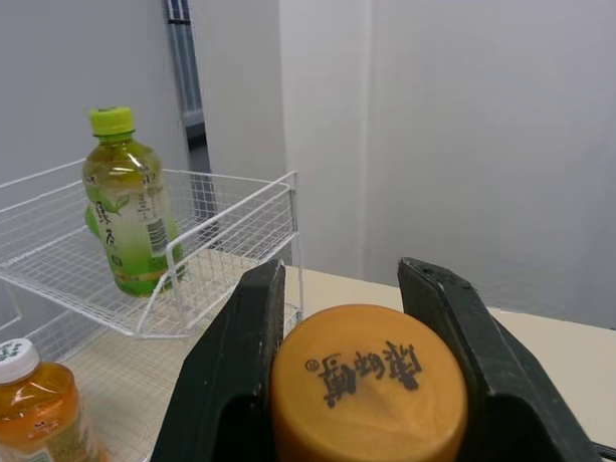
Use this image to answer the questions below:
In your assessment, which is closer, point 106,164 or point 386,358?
point 386,358

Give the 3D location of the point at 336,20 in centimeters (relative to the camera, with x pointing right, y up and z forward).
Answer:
(6.0, 44.5, 83.1)

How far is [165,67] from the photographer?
79.3 cm

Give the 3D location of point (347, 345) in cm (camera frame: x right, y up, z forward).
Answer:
(0.7, -1.9, 6.6)

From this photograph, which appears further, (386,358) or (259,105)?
(259,105)

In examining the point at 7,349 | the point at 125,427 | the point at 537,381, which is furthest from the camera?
the point at 125,427

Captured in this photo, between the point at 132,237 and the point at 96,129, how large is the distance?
3.44 inches

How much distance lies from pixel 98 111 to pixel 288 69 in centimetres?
49.8

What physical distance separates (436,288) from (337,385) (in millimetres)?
31

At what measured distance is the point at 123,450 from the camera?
379mm

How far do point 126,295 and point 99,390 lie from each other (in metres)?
0.172

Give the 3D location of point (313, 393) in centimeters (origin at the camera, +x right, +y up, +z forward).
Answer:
(0.1, -2.5, 6.0)

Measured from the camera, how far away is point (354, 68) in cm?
95.3

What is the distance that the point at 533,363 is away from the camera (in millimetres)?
63

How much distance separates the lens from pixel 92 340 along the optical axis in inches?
20.78

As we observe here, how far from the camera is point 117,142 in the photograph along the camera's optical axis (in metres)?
0.305

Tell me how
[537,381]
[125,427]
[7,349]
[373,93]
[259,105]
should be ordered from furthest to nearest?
[373,93] → [259,105] → [125,427] → [7,349] → [537,381]

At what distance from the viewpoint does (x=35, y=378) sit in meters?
0.291

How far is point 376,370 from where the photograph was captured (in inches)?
2.47

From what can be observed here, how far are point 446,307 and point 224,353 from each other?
4.1 cm

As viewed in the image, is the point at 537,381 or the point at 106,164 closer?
the point at 537,381

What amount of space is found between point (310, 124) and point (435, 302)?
794 mm

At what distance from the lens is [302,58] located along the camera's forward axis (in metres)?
0.765
